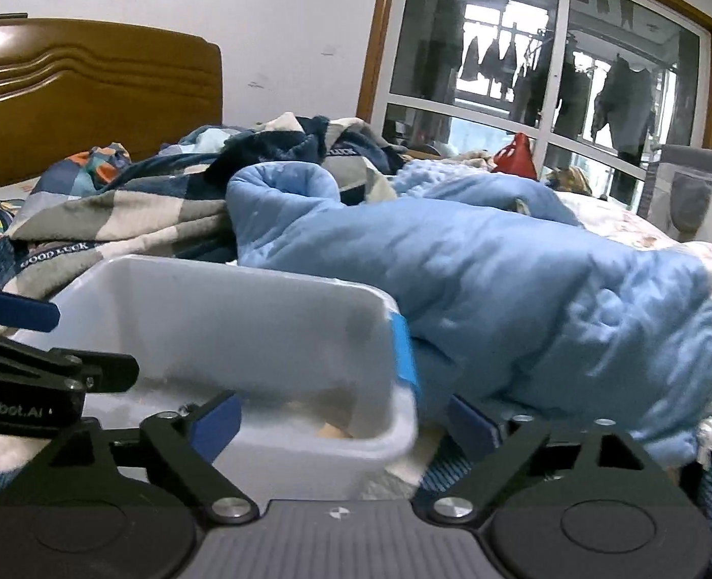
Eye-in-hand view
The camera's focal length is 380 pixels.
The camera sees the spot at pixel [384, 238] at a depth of 33.7 cm.
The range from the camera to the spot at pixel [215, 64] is 146.6 cm.
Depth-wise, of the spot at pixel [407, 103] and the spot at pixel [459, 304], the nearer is the spot at pixel [459, 304].
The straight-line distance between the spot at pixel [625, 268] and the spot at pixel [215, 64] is 180.7 cm.
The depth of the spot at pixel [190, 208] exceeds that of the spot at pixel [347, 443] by 39.5 cm.
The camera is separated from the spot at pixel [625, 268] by 32.7 cm.
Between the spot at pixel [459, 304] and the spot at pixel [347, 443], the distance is 17.0 cm.
